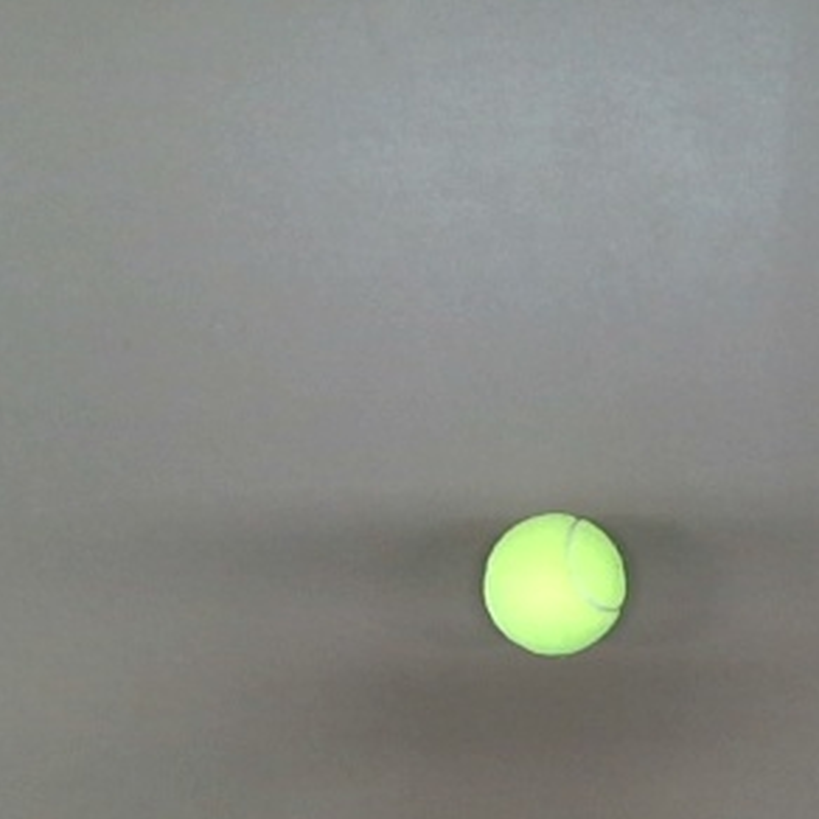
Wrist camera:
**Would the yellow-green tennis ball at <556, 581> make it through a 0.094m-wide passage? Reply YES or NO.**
YES

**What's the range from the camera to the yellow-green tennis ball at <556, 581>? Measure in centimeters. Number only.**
47.5

